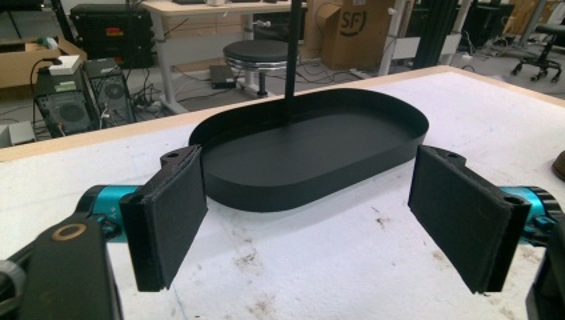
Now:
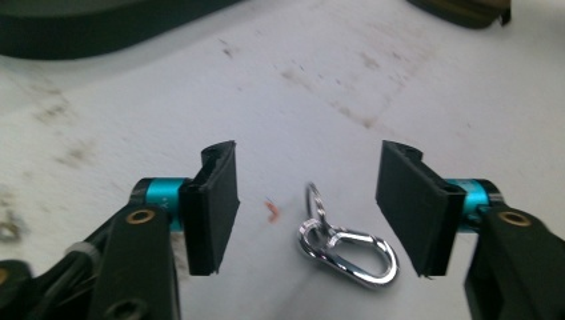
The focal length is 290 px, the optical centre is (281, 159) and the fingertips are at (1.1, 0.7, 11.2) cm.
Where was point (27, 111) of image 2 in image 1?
[230, 255]
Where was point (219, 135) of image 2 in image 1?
[378, 314]
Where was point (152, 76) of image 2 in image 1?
[318, 237]
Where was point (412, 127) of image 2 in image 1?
out of view
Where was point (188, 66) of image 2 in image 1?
[347, 231]
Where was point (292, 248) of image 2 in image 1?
out of view
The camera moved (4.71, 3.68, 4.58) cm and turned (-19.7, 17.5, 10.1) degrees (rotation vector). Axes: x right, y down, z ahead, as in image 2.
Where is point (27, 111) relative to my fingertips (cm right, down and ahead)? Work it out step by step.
Same point in image 1: (230, 255)
Lens distortion: small
With the camera's turn undone = (230, 255) rotated by (19.7, -17.5, -10.1) degrees = (146, 172)
Shift in x = 146 - 27 = 119 px
Pixels from centre = 146 - 281 = -135 px
Depth = (focal length × move right - pixels from centre × move ahead) / shift = (290 × 4.71 - (-135) × 4.58) / 119 = (1365.9 - (-618.3)) / 119 = 1984.2 / 119 = 16.7 cm
Right of the camera ≈ -14.8 cm
Down from the camera ≈ -2.8 cm
Offset = (right, down, depth) - fingertips = (-14.8, -2.8, 16.7) - (1.1, 0.7, 11.2) = (-15.9, -3.5, 5.5) cm
Would the fingertips close on that exact spot? no
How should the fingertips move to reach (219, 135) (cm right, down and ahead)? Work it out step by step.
Same point in image 1: (378, 314)
Lens distortion: small
With the camera's turn undone = (378, 314) rotated by (19.7, -17.5, -10.1) degrees = (294, 188)
Shift in x = 294 - 219 = 75 px
Pixels from centre = 294 - 281 = 13 px
Depth = (focal length × move right - pixels from centre × move ahead) / shift = (290 × 4.71 - 13 × 4.58) / 75 = (1365.9 - 59.54) / 75 = 1306.36 / 75 = 17.4 cm
Right of the camera = (x - centre x) × depth / focal length = (219 - 281) × 17.4 / 290 = -3.7 cm
Down from the camera = (y - centre y) × depth / focal length = (135 - 159) × 17.4 / 290 = -1.4 cm
Offset = (right, down, depth) - fingertips = (-3.7, -1.4, 17.4) - (1.1, 0.7, 11.2) = (-4.8, -2.1, 6.2) cm
Would the fingertips close on that exact spot? no
